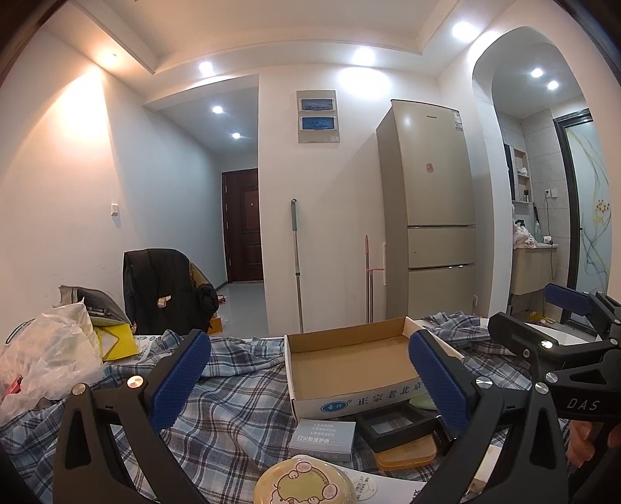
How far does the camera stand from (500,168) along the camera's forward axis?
1282 millimetres

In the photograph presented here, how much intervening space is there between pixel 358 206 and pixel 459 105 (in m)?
1.341

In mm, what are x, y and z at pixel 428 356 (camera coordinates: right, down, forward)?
(52, 41, 89)

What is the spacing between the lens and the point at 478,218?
150.6cm

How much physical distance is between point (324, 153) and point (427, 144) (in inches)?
31.25

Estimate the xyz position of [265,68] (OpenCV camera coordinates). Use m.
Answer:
(-0.401, -1.729, 1.589)

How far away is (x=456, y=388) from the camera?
64 millimetres

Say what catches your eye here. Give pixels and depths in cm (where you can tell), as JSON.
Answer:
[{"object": "round yellow tin", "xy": [305, 481]}, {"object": "grey-blue small box", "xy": [323, 440], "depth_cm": 19.2}, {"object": "white plastic bag", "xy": [43, 361]}, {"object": "empty shallow cardboard box", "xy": [349, 361], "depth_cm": 37.6}, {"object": "black tray", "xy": [396, 425]}]

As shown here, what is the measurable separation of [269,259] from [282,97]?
1.365 metres

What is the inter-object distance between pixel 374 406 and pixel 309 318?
5.294 feet

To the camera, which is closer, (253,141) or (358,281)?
(358,281)

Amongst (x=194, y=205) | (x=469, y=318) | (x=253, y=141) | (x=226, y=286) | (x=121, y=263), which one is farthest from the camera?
(x=226, y=286)

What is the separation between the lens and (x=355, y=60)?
1.527m

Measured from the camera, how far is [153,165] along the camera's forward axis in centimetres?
201.1

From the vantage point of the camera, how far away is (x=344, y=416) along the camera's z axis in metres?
0.248

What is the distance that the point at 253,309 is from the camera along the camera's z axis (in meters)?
2.922

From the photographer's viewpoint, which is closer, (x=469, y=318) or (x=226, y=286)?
(x=469, y=318)

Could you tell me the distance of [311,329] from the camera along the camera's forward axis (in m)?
1.846
